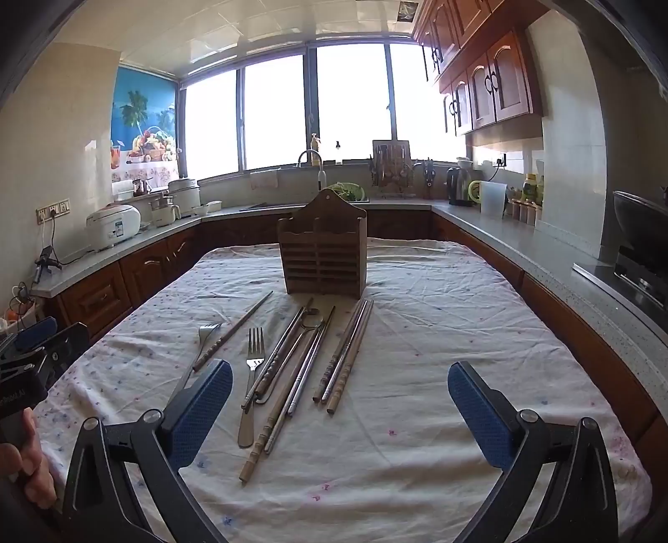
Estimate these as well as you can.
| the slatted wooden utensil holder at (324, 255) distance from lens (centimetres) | 43.1 |
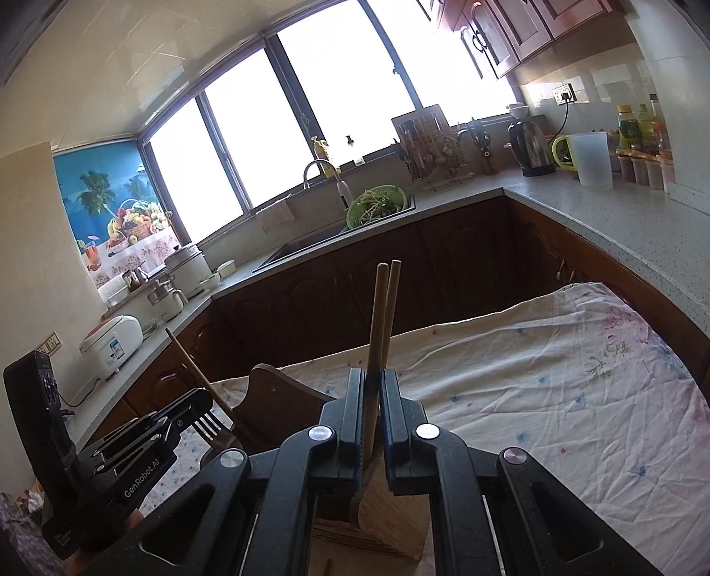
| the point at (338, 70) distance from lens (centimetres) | 141.0 |
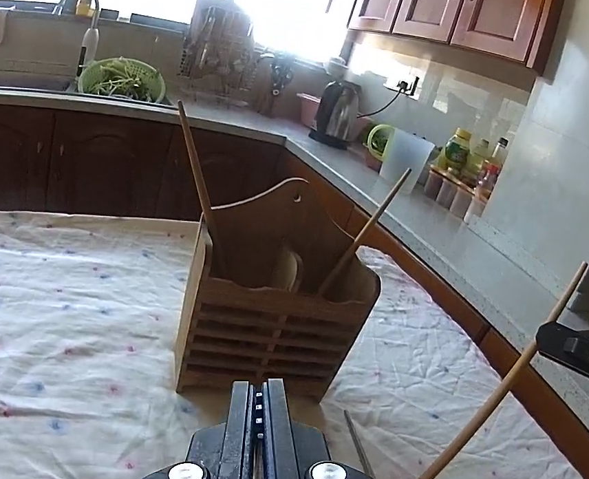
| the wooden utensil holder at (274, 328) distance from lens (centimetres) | 32.8 |
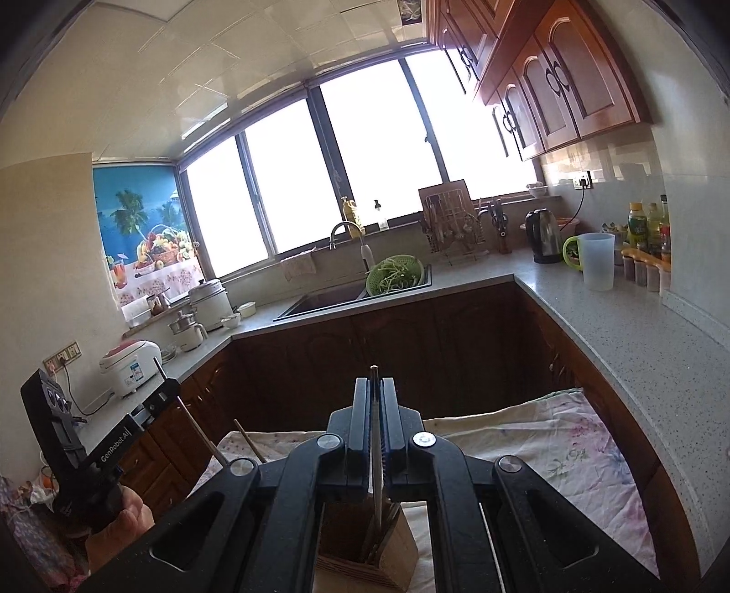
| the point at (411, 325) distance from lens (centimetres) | 117.2 |
